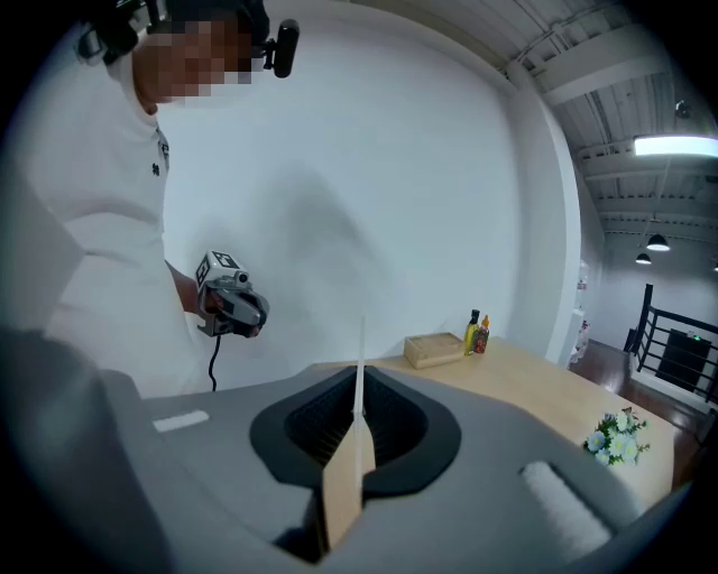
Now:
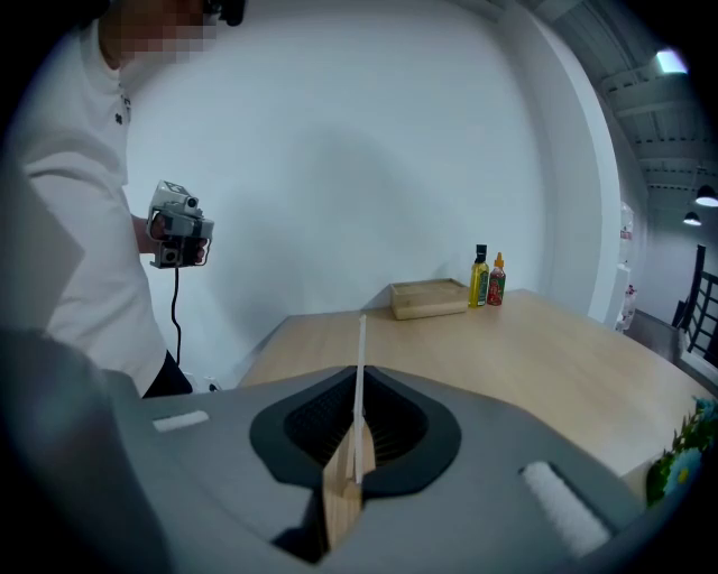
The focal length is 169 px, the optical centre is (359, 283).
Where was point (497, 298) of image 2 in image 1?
[482, 348]
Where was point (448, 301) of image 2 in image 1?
[451, 353]
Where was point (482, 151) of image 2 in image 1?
[482, 233]
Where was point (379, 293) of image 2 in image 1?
[396, 344]
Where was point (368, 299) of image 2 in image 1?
[386, 349]
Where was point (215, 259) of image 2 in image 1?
hidden
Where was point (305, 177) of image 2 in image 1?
[351, 242]
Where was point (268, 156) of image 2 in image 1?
[317, 211]
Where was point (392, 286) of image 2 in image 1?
[407, 339]
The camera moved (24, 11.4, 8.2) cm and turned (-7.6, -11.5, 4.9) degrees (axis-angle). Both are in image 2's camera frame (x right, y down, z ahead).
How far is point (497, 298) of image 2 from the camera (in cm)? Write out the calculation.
Match in image 1: (482, 348)
Lens distortion: too large to triangulate
Depth by eye ≈ 48.6 cm
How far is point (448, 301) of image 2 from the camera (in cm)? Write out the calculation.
Match in image 1: (451, 353)
Lens distortion: too large to triangulate
Depth by eye ≈ 46.7 cm
